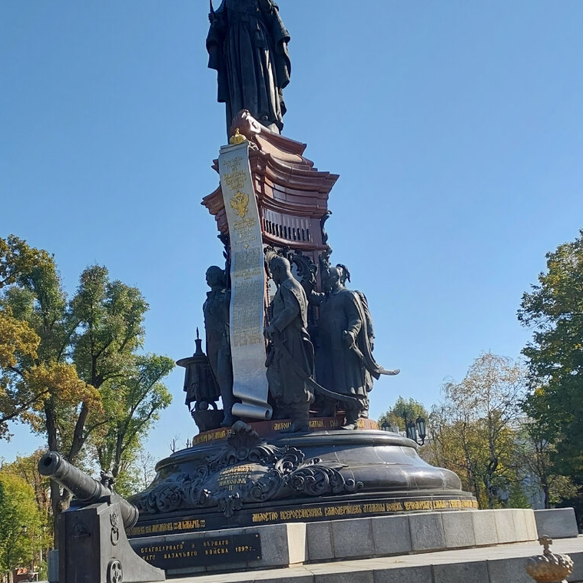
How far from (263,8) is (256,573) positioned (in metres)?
14.2

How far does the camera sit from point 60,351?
113 ft

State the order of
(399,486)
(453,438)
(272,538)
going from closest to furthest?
(272,538) < (399,486) < (453,438)

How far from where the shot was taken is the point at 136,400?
37883mm

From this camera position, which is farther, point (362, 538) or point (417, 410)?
point (417, 410)

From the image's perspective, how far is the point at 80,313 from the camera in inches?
1356

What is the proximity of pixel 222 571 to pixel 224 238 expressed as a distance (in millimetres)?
7698

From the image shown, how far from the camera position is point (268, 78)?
17737mm

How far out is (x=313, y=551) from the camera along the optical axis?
1033cm

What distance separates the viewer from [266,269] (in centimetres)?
1436

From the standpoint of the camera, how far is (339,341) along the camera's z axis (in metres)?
13.7

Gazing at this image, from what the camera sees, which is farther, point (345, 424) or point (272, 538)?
point (345, 424)

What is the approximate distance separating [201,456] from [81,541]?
4.92m

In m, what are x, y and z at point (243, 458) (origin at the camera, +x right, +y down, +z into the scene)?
(-0.81, 2.77, 12.09)

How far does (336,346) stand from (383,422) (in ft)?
28.0

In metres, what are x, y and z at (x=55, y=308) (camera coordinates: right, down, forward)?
(-11.17, 0.80, 34.30)

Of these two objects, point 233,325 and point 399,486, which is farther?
point 233,325

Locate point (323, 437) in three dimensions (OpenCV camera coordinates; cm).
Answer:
(54, 246, 1227)

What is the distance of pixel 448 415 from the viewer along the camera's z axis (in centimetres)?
4130

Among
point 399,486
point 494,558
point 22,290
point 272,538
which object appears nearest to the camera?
point 494,558

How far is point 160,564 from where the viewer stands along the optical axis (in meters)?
10.2

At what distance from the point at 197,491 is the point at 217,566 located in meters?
1.88

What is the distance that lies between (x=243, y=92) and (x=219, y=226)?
3862 millimetres
